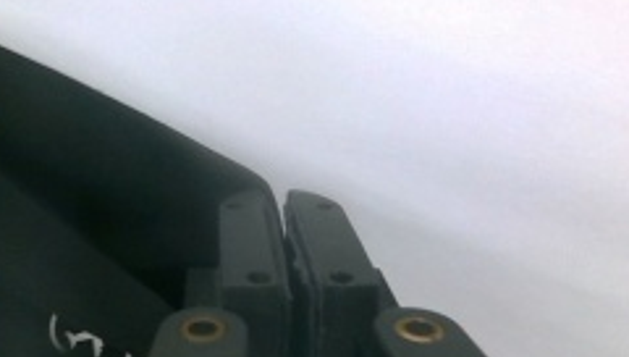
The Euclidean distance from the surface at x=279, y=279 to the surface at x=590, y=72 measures 20.1 cm.
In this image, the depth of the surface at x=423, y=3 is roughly 27.7 cm.
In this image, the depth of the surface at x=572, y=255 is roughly 18.8 cm.
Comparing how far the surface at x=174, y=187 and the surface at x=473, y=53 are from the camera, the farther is the surface at x=473, y=53.
